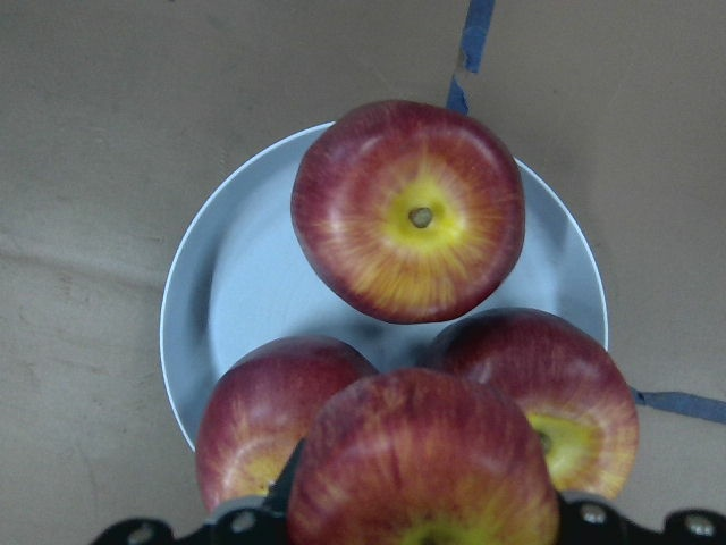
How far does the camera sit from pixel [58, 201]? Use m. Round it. 0.23 meters
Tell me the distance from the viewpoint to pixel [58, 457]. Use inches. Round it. 9 inches
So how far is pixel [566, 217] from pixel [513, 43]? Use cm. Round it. 8 centimeters
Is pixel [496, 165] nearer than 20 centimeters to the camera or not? Yes
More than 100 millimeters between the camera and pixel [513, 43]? Yes
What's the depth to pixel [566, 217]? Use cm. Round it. 20 centimeters
